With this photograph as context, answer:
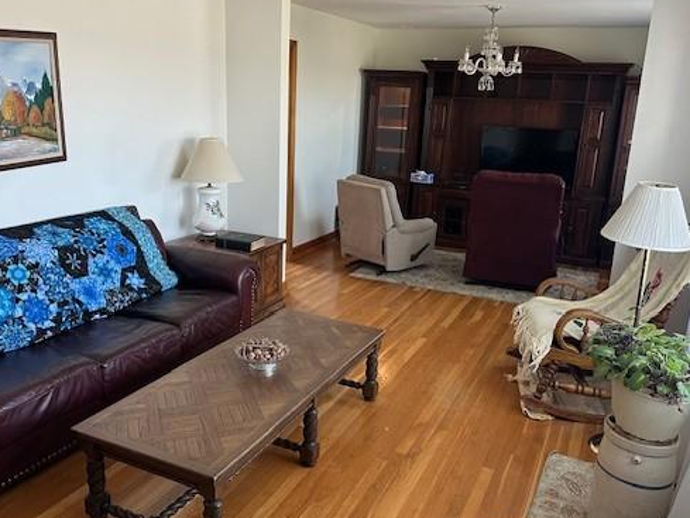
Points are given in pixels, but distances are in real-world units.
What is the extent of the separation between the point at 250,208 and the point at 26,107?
6.61ft

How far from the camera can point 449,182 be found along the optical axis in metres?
7.31

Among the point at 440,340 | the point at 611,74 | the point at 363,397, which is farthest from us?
the point at 611,74

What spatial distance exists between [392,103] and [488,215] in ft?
8.34

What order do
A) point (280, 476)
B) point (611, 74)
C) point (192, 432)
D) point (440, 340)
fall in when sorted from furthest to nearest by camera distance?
point (611, 74), point (440, 340), point (280, 476), point (192, 432)

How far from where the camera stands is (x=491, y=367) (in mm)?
4069

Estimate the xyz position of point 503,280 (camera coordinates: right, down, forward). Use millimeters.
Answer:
(1416, 190, 5669)

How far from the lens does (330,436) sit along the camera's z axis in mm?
3157

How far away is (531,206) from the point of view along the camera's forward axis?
5.30m

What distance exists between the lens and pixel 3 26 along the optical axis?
126 inches

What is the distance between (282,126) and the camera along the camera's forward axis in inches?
192

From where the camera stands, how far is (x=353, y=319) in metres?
4.79

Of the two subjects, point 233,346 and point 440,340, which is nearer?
point 233,346

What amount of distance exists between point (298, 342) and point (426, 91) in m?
4.90

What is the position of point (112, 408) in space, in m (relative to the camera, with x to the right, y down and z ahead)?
(-0.93, 0.60, 2.48)

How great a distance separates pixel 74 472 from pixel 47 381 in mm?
470

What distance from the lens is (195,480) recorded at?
2122 millimetres

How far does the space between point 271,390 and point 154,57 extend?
2.67 m

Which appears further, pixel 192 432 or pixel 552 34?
pixel 552 34

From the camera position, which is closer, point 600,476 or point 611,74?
point 600,476

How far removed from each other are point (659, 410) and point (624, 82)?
4.95 metres

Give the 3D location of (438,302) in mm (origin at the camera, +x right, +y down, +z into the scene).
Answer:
(777, 366, 5271)

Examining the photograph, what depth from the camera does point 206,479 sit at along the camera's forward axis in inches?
82.7
